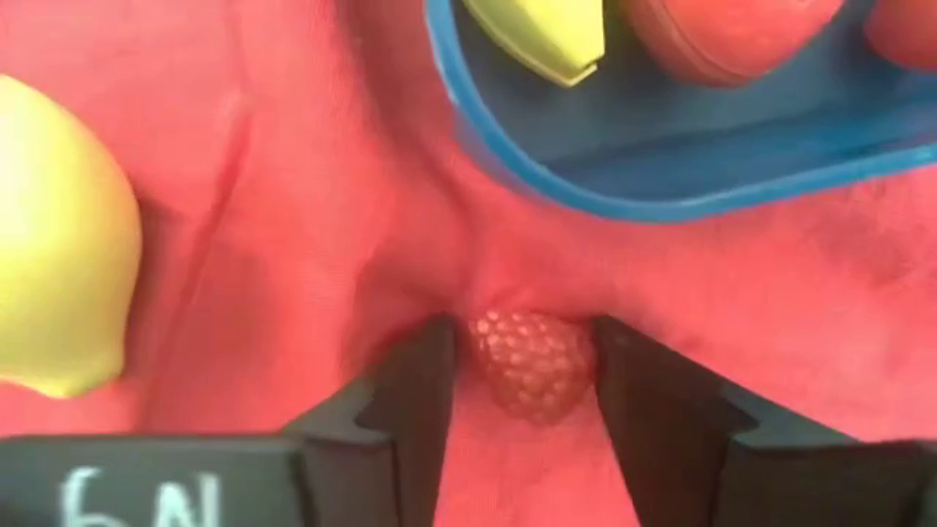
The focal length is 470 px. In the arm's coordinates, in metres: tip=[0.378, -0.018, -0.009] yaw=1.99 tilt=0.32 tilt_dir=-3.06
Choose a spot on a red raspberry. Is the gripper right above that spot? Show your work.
Red raspberry: at (530, 360)
Spot straight below the gripper: (512, 341)
Error right in the picture ≈ 0.002 m
Error up in the picture ≈ -0.002 m
Picture right, in the arm's axes = (cos(yaw), sin(yaw)) = (cos(1.99), sin(1.99)) = (-0.407, 0.913)
Picture up, in the arm's axes = (-sin(yaw), cos(yaw)) = (-0.913, -0.407)
Move = error right × picture right + error up × picture up = 0.002 × (-0.407, 0.913) + (-0.002) × (-0.913, -0.407) = (0.001, 0.003) m
Target = tip + move = (0.378, -0.018) + (0.001, 0.003) = (0.379, -0.015) m
Length of the move = √(0.001² + 0.003²) = 0.003 m
Lined up (within 0.02 m)? 0.003 < 0.02, so yes
